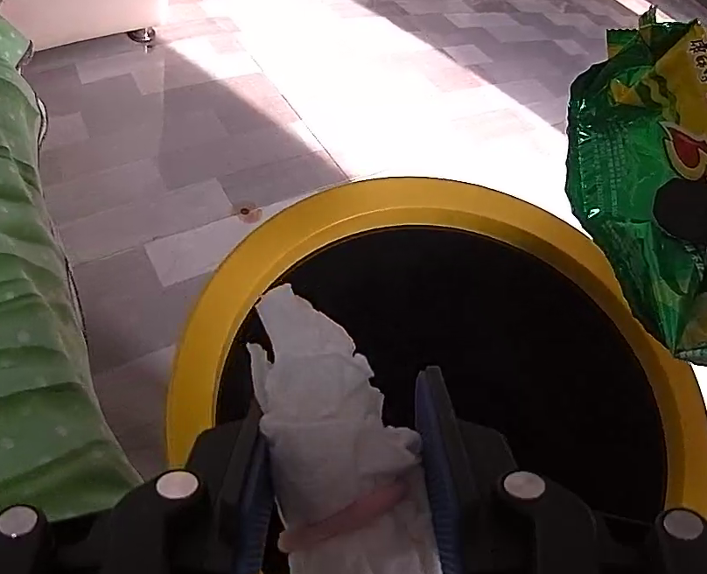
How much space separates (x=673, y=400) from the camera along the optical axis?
0.837 feet

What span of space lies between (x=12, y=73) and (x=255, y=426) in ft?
1.385

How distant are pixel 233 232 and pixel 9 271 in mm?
687

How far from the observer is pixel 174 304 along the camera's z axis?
2.707 feet

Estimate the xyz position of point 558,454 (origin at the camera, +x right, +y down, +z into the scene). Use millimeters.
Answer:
(137, 115, 332)

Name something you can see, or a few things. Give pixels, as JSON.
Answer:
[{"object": "pink band", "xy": [346, 519]}]

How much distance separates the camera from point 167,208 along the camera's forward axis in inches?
36.43

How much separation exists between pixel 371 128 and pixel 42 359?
1053 millimetres

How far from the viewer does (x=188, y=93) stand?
111.9 cm

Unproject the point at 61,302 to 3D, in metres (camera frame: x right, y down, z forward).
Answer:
(-0.176, 0.012, 0.291)

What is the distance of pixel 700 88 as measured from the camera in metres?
0.137

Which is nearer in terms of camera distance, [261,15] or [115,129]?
[115,129]

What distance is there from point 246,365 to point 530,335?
0.189 meters

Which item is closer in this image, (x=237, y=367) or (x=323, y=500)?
(x=323, y=500)

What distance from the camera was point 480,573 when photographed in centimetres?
6.7

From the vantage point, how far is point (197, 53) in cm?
121.6

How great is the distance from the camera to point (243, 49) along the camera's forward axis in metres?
1.264

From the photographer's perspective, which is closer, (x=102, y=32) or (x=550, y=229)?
(x=550, y=229)
